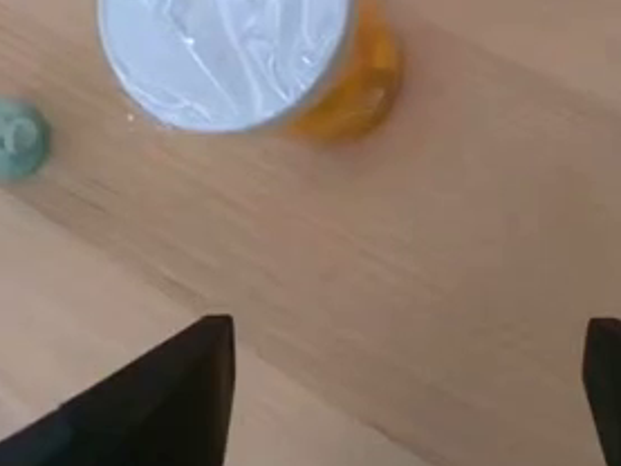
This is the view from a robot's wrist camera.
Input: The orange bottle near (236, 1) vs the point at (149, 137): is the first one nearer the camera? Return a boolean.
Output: True
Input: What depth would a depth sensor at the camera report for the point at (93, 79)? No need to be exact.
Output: 20 cm
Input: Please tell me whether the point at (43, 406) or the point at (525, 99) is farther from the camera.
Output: The point at (43, 406)
